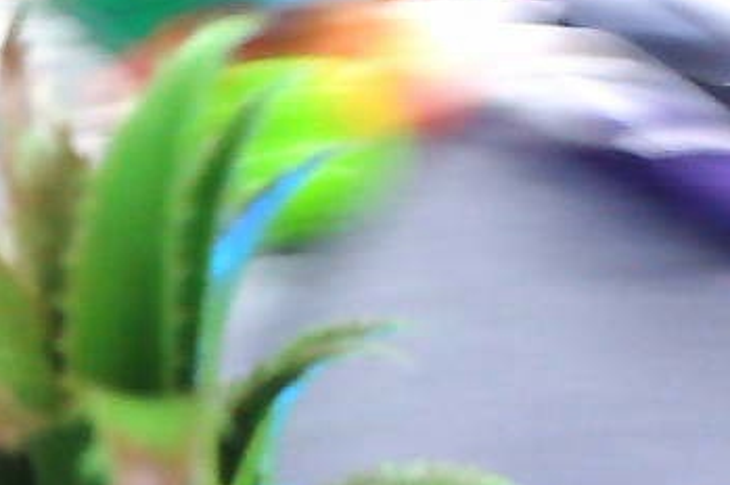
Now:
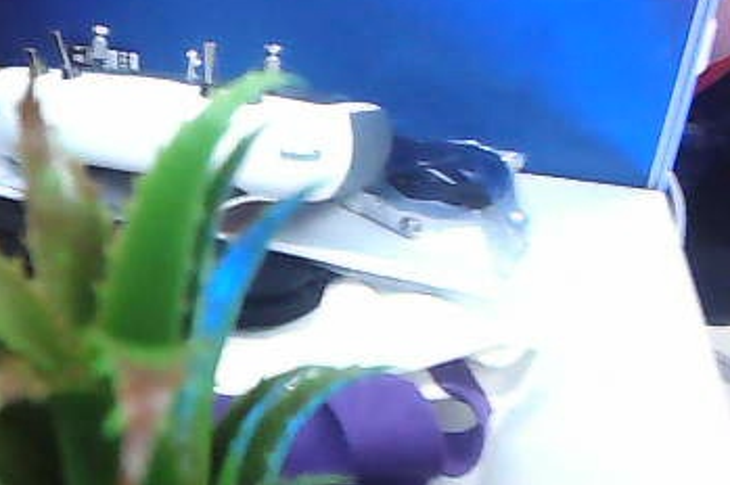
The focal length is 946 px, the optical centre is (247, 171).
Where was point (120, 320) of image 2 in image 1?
moved
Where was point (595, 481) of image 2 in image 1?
out of view
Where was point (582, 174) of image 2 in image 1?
out of view
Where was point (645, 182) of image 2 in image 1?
out of view
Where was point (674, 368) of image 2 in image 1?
out of view
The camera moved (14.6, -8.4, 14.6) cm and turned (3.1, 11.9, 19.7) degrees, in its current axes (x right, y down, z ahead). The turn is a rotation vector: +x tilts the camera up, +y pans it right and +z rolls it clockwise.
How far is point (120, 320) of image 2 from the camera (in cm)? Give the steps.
In image 1: it moved, so can't triangulate
Estimated depth ≈ 9.5 cm
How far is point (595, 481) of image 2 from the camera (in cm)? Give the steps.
In image 1: out of view, so can't triangulate
Estimated depth ≈ 35.6 cm
